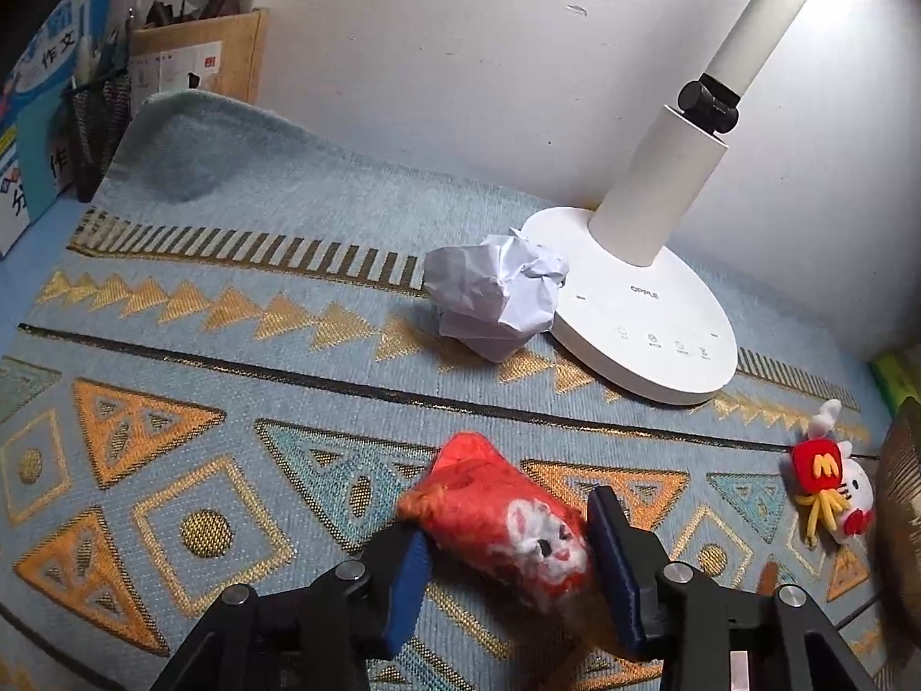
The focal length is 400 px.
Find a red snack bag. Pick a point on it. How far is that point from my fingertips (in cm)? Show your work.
Where the fingertips would meet: pixel (510, 496), depth ≈ 13.1 cm
Red snack bag: pixel (474, 502), depth ≈ 9.9 cm
Forward = object depth − fingertip depth = 9.9 − 13.1 = -3.2 cm
Right of the fingertips ≈ -0.9 cm
Down from the fingertips ≈ -0.7 cm
Total distance = √(forward² + right² + down²) = √((-3.2)² + (-0.9)² + (-0.7)²) = 3.4 cm
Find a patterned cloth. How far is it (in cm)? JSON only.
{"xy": [229, 379], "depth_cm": 12.3}
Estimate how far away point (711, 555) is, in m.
0.15
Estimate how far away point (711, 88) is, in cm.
14.7
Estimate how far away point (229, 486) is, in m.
0.10
